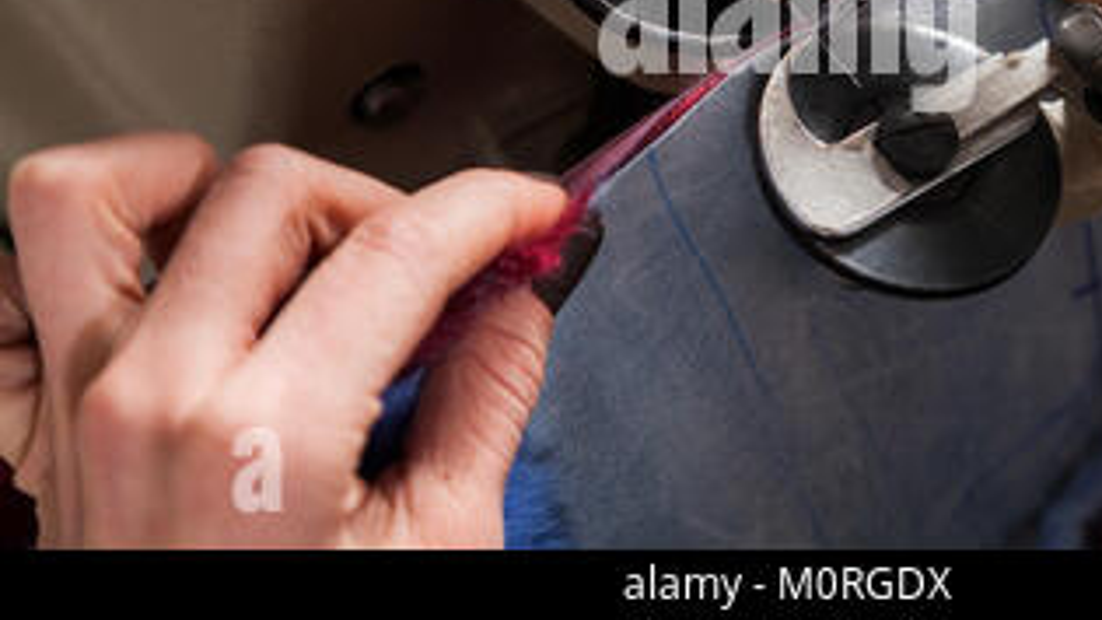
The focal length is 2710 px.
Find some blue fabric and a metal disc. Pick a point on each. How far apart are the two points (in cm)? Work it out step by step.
Blue fabric: pixel (890, 380), depth ≈ 61.4 cm
Metal disc: pixel (942, 218), depth ≈ 56.0 cm
Difference in the image plane ≈ 4.1 cm
Depth difference = 61.4 − 56.0 = 5.4 cm
Distance = √(difference in the image plane² + depth difference²) = √(4.1² + 5.4²) = 6.8 cm
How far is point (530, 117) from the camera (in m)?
0.65
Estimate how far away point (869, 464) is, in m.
0.62
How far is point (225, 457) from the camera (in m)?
0.47
